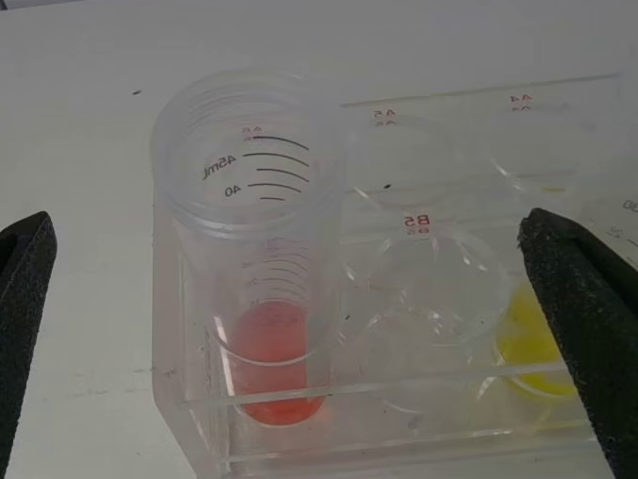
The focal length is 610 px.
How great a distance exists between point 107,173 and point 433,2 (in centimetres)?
18.7

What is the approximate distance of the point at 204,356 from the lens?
20.6cm

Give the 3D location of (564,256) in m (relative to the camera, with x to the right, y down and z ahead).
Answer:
(0.043, 0.003, 0.113)

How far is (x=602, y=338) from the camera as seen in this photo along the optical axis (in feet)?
0.329

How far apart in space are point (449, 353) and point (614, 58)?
176mm

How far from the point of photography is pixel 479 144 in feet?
0.870

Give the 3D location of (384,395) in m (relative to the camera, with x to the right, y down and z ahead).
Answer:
(0.020, 0.051, 0.200)

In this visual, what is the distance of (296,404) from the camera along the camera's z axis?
0.187 m

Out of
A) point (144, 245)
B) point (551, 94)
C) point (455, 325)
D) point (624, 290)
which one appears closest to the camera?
point (624, 290)

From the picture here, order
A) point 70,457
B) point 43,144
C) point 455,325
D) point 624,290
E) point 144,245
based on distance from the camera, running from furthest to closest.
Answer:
point 43,144 → point 144,245 → point 455,325 → point 70,457 → point 624,290

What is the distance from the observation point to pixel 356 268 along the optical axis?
227mm

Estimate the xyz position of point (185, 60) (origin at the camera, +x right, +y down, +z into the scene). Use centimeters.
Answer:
(-6.6, -8.8, 29.4)

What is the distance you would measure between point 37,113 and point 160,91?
59 mm

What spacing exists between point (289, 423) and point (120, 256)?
0.094 m

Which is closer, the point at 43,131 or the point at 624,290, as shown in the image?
the point at 624,290

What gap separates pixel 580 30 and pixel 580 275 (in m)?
0.241

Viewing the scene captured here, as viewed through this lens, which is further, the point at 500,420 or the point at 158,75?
the point at 158,75

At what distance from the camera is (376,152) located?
0.262 metres

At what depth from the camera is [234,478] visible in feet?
0.610

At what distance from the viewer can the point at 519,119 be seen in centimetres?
27.5

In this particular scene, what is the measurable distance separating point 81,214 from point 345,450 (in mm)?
140

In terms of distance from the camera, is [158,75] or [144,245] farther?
[158,75]

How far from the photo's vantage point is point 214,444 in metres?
0.190
